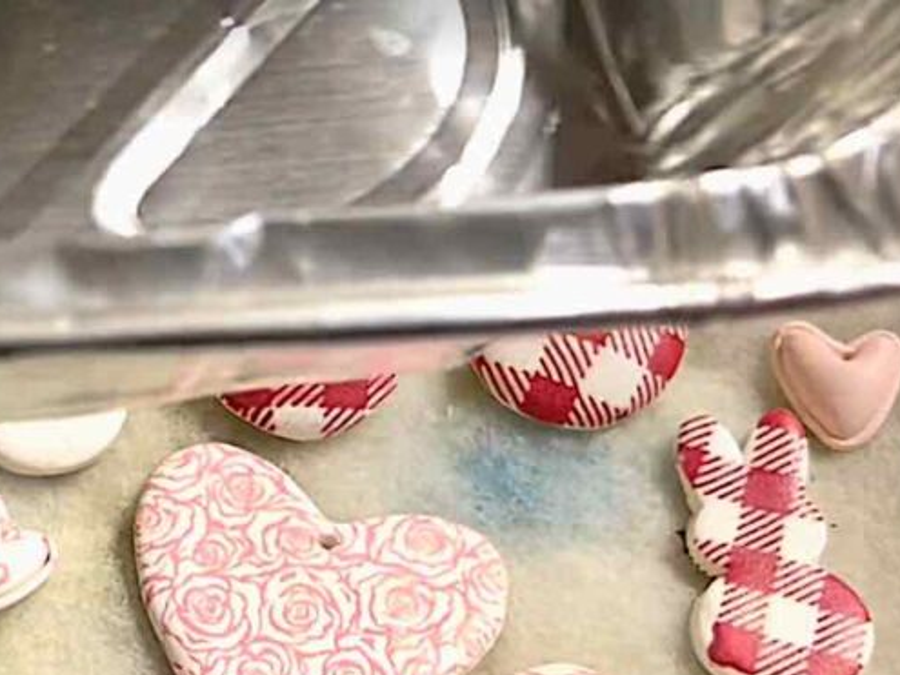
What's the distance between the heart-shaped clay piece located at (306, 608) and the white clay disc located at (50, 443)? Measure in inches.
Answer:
I'd say 1.7 in.
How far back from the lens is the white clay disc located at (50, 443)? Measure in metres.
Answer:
0.444 m, roughly.
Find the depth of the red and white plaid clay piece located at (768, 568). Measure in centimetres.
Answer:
Somewhere near 43.6 cm.
